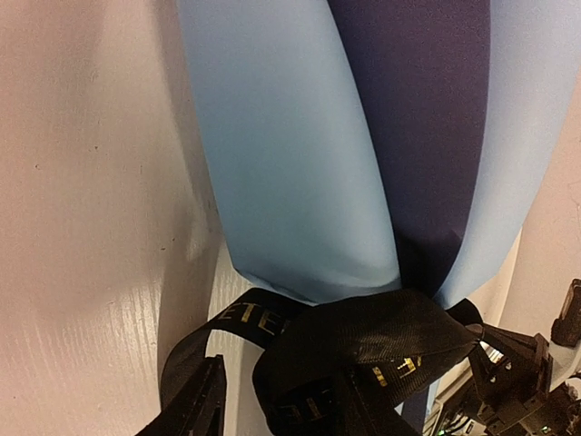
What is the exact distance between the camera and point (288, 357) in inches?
3.32

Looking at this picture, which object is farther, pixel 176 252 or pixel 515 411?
pixel 515 411

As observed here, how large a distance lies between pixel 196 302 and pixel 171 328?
0.017m

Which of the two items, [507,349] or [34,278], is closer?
[34,278]

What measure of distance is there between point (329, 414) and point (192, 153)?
11.0cm

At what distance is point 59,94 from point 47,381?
0.123 metres

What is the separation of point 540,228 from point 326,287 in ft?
1.993

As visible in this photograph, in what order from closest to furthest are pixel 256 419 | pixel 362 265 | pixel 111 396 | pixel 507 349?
pixel 362 265, pixel 111 396, pixel 256 419, pixel 507 349

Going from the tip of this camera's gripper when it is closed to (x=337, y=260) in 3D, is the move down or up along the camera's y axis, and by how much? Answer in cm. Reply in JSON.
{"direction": "up", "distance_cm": 3.8}

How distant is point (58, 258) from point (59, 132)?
48 millimetres

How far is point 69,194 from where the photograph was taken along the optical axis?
98 millimetres

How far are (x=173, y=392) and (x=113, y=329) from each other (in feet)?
0.141

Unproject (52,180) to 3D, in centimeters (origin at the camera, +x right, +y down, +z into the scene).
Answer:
(-8.6, -1.2, 9.3)

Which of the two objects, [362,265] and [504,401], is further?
[504,401]

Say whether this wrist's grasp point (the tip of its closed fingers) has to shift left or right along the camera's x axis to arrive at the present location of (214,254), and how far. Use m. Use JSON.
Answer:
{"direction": "left", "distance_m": 0.031}

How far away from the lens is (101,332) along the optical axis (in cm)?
11.2

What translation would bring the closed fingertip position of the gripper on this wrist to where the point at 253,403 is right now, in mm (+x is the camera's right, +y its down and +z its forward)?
(-18, 66, 72)

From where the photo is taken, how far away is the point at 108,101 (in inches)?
3.95

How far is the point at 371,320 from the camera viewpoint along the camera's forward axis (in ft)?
0.272

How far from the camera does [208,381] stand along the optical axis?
7.5 centimetres

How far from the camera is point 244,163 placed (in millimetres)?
90

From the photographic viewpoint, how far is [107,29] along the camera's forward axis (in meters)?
0.093

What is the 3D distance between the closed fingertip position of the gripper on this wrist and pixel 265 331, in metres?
0.015

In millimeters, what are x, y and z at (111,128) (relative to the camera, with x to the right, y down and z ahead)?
(-66, -32, 103)

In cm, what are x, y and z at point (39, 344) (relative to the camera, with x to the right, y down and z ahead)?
(-10.4, 5.6, 9.5)

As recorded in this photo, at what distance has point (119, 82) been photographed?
0.101 meters

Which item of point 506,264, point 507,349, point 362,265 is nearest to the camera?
point 362,265
